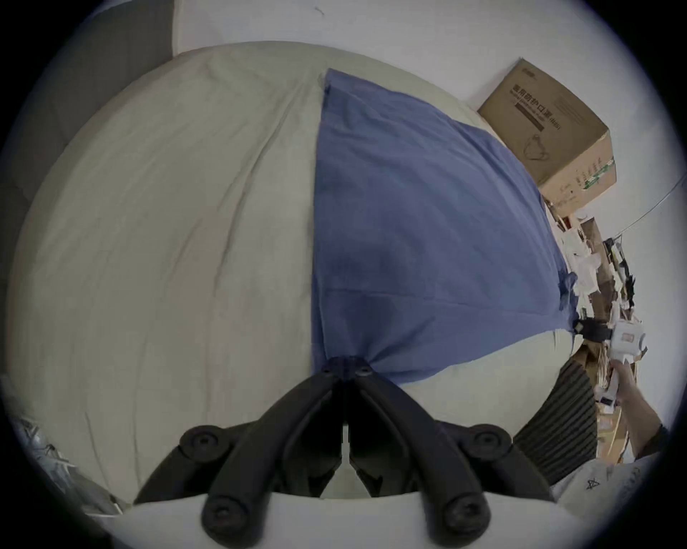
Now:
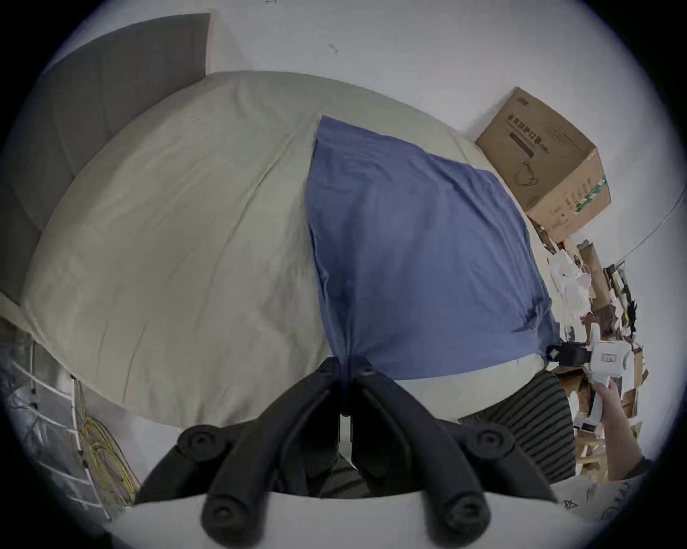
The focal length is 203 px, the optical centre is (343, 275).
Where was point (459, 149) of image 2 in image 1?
[467, 116]
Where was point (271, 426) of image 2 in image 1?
on the gripper
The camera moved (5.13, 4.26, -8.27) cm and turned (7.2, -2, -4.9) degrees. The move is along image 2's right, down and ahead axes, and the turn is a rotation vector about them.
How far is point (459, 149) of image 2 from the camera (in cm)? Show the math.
In image 1: (467, 116)
Lens distortion: too large to triangulate
Depth by eye ≈ 62.1 cm
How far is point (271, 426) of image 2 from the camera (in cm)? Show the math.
In image 1: it moves with the camera, so can't triangulate
Depth by eye ≈ 5.1 cm
